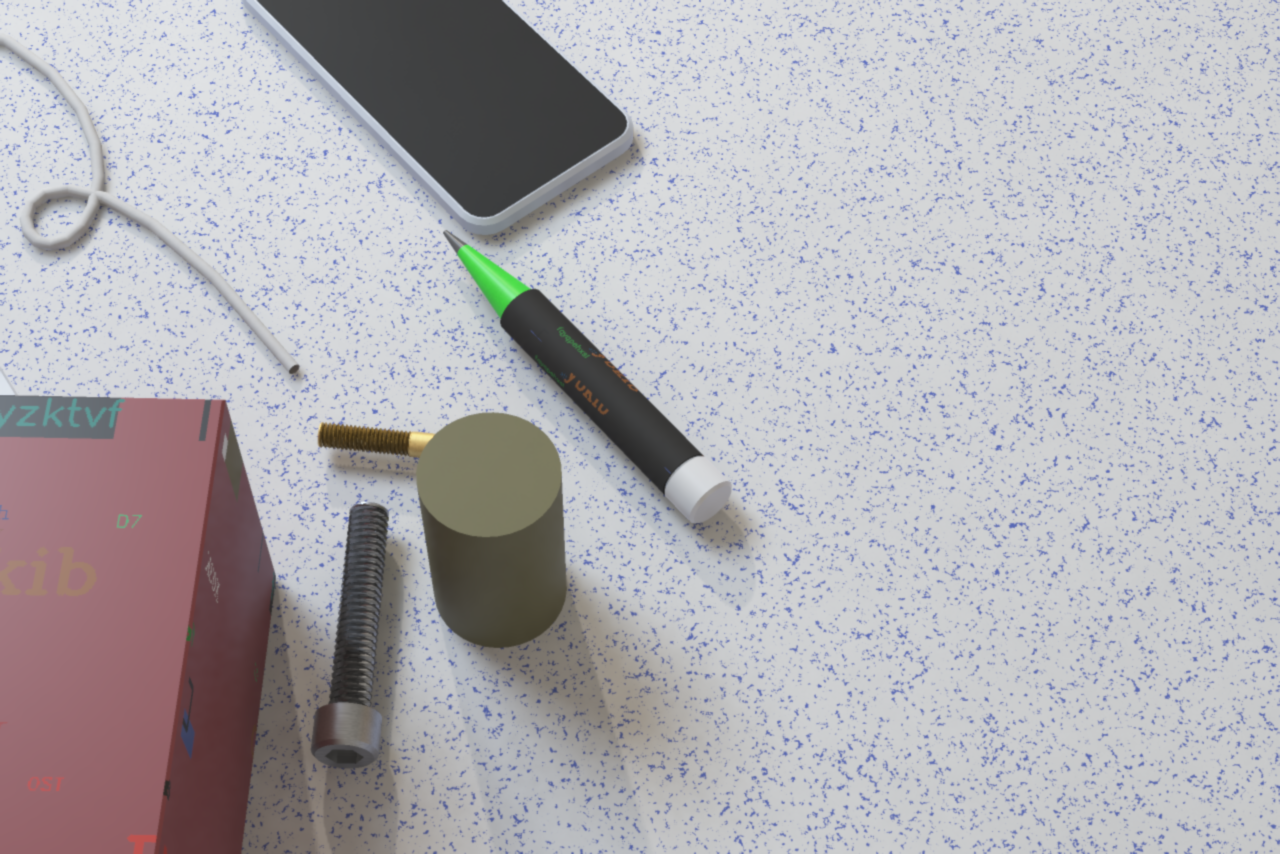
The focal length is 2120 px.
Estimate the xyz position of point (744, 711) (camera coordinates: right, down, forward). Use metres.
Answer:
(0.029, 0.080, 0.598)

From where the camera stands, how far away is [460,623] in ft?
1.97

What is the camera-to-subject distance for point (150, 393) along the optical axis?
0.65 metres

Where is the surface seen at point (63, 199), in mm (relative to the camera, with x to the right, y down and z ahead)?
(-188, -74, 694)

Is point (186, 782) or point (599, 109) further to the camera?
point (599, 109)

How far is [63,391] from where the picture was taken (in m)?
0.65

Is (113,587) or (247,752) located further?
(247,752)

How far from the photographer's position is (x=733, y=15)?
29.14 inches

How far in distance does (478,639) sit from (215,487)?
107 mm

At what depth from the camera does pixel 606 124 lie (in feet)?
2.30

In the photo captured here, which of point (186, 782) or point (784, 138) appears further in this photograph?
point (784, 138)

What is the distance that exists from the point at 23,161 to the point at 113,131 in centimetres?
3.1

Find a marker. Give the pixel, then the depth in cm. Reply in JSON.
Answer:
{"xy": [600, 389], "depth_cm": 63.7}

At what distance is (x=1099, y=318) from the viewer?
0.67 metres

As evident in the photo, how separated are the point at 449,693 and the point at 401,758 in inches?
0.92

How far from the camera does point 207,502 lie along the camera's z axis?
52.2cm

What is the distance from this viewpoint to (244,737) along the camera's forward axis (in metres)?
0.57

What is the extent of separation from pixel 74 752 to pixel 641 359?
0.24 metres
